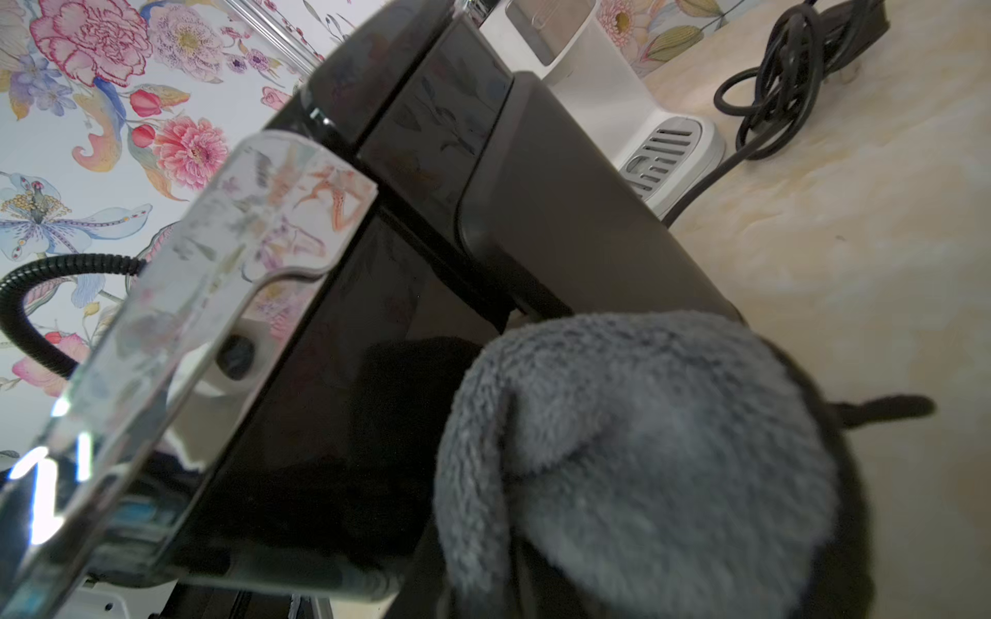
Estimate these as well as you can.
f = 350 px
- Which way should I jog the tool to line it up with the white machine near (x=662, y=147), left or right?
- right
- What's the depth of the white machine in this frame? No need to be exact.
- 12 inches
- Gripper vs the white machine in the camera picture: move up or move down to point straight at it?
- up
